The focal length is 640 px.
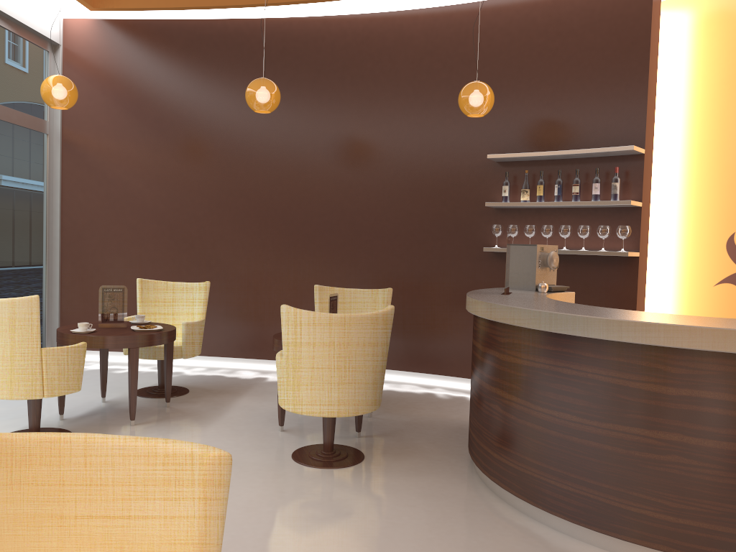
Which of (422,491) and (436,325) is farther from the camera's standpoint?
(436,325)

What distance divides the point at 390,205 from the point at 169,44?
3.04 metres

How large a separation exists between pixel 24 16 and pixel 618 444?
21.9ft

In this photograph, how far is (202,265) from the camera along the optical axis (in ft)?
23.2

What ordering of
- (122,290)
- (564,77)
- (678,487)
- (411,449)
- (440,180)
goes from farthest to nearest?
(440,180)
(564,77)
(122,290)
(411,449)
(678,487)

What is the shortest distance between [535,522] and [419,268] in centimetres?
353

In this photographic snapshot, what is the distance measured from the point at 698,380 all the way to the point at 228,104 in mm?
5646

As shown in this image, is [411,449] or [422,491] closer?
[422,491]

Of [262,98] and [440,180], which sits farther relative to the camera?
[440,180]

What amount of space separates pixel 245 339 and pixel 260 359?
0.27 m

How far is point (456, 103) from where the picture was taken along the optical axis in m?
6.32

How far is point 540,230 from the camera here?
596 centimetres

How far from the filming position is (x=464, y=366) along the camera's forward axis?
20.9 feet

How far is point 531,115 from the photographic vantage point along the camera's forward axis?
5977 millimetres

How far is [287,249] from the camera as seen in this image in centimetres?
692

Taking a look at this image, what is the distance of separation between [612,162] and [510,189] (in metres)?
0.95

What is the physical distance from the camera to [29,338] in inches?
156

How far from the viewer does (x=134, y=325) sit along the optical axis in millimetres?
5036

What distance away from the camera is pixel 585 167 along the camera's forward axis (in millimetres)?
5701

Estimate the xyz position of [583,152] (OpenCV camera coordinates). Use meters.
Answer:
(1.84, -1.06, 5.46)

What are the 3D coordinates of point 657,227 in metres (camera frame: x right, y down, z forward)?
(2.76, -0.46, 6.09)

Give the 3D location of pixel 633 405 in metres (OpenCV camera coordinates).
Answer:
(1.19, 0.58, 2.87)

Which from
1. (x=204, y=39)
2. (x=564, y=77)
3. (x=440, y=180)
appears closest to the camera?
(x=564, y=77)
